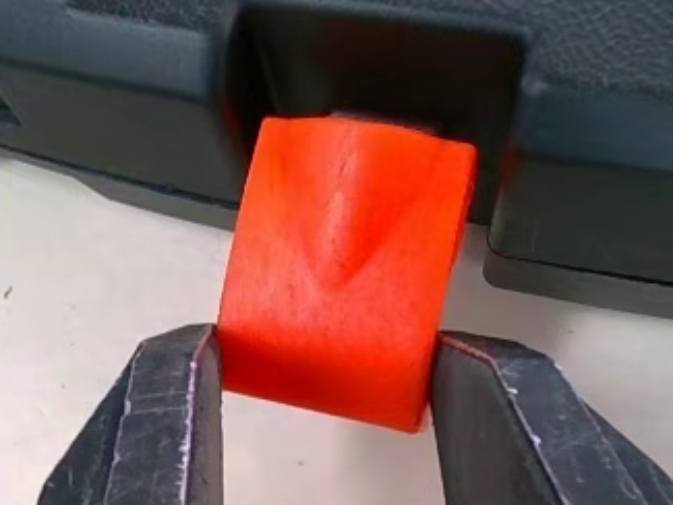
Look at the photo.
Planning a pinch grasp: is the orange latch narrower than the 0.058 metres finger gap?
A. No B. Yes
B

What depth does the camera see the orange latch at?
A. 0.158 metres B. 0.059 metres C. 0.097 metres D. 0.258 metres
C

